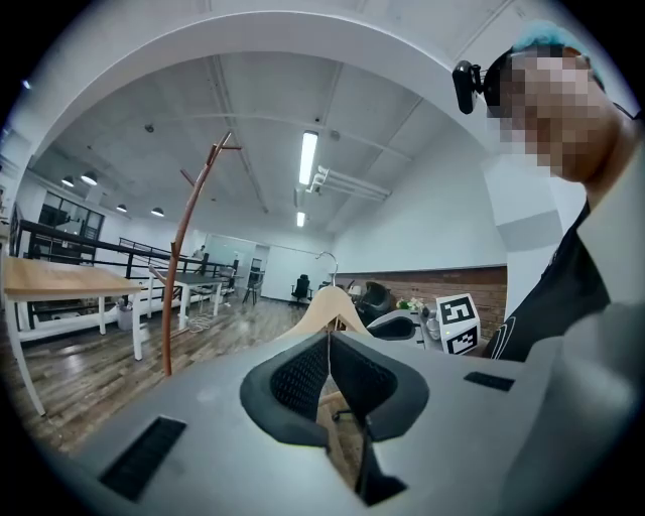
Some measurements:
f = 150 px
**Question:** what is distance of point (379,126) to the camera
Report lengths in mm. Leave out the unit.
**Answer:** 1618

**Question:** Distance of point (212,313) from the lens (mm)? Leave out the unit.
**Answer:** 2590

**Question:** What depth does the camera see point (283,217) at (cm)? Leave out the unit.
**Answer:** 548.8

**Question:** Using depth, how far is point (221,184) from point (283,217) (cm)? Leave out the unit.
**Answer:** 240.2

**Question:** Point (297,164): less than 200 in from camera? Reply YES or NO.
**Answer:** YES

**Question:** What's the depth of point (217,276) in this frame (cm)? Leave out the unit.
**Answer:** 384.3

